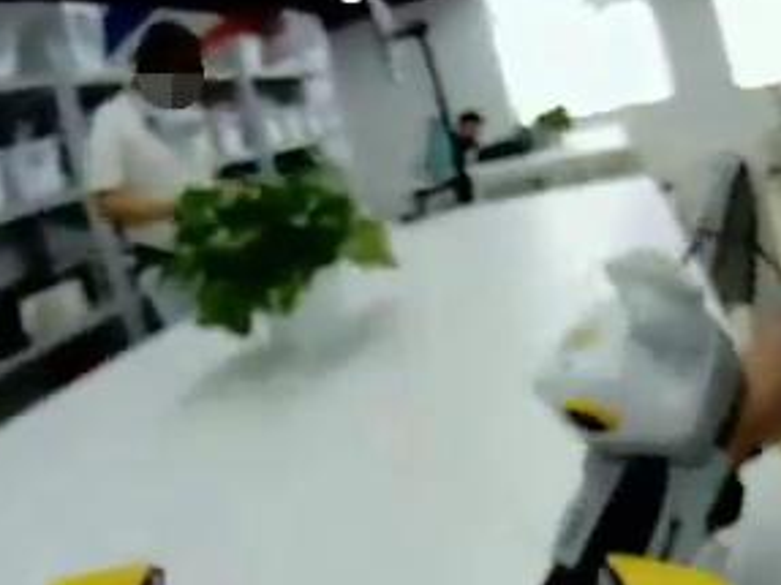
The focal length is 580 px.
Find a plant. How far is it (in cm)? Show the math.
Pixel: (254, 243)
Edge pixels: (176, 281), (349, 201)
Size in pixels = √((349 − 176)² + (281 − 201)²) = 191 px
Actual size ≈ 28.4 cm
Distance = focal length × actual size / size in pixels = 580 × 28.4 / 191 = 86.2 cm
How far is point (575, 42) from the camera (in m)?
4.416
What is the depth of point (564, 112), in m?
3.770
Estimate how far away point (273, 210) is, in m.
0.819
